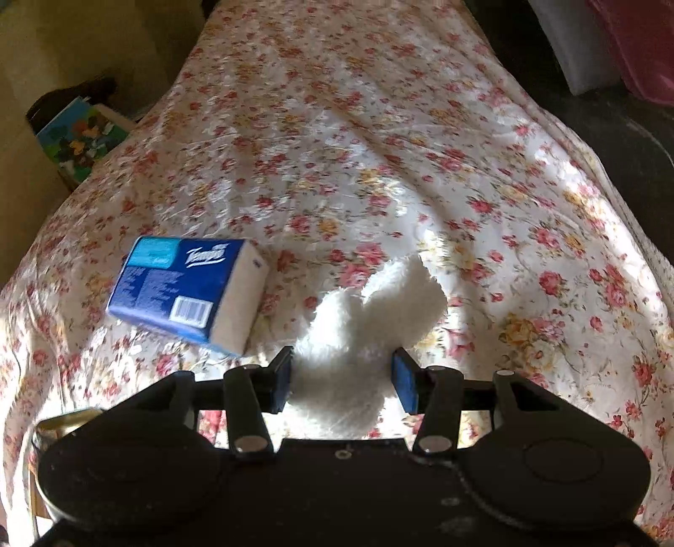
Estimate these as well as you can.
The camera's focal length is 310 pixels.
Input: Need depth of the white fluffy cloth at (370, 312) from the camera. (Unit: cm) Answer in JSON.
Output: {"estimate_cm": 12.8}
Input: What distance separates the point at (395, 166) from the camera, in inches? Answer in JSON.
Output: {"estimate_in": 14.0}
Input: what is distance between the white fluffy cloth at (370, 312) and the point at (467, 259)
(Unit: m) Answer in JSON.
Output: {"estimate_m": 0.165}
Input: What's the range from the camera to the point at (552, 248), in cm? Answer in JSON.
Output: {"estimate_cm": 25.0}
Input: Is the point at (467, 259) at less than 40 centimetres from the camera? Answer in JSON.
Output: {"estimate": true}
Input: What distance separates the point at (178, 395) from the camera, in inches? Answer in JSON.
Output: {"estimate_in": 2.8}
